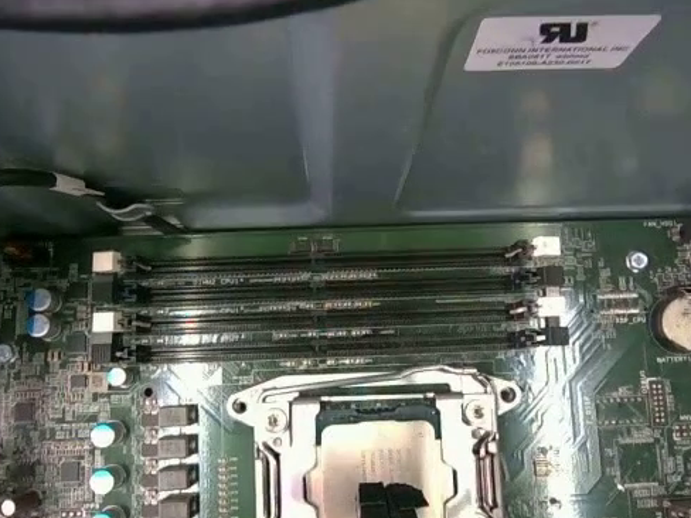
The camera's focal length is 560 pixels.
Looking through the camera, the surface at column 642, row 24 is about 9.7 centimeters away.
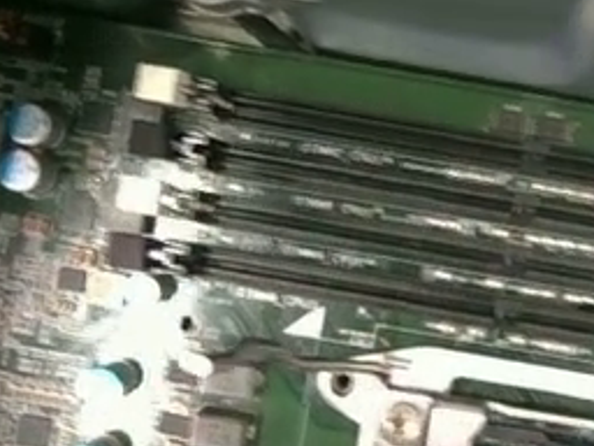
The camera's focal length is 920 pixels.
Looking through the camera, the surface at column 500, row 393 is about 17.7 centimeters away.
